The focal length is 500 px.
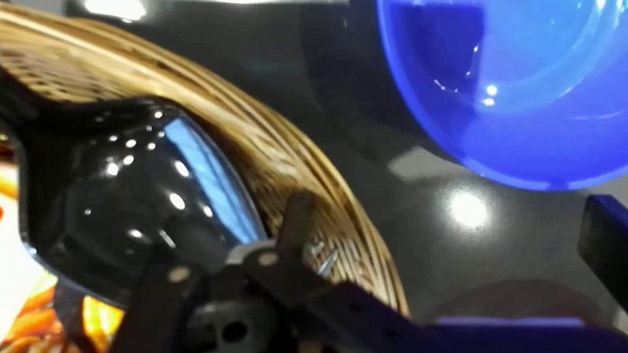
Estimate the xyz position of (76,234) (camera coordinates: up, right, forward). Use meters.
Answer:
(-0.017, -0.071, 0.157)

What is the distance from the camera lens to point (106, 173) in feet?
0.512

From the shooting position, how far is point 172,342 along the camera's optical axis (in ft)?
0.302

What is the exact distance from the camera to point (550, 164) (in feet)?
0.583

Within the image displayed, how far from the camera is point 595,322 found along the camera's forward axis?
245mm

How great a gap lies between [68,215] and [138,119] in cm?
3.6

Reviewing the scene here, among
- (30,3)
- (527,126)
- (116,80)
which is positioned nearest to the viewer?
(116,80)

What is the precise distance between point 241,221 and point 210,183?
0.050 feet

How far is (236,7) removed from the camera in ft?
0.614

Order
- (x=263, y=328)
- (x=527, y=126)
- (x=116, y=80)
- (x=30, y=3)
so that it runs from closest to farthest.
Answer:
(x=263, y=328), (x=116, y=80), (x=30, y=3), (x=527, y=126)

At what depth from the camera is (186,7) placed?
18.5 cm

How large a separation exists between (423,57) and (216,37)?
3.23 inches

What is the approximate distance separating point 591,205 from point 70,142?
160 mm

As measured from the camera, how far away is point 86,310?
19.4cm

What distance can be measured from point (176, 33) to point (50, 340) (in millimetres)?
122

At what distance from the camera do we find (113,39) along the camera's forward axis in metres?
0.139

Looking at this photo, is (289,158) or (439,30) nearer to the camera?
(289,158)

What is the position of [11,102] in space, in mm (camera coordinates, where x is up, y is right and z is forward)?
(21, -85, 149)

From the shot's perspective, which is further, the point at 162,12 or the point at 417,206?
the point at 417,206

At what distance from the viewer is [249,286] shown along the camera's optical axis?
114 millimetres

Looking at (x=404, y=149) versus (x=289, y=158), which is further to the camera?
(x=404, y=149)

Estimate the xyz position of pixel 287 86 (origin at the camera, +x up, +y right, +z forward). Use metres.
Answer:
(0.036, -0.010, 0.197)

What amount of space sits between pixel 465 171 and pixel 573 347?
0.134m
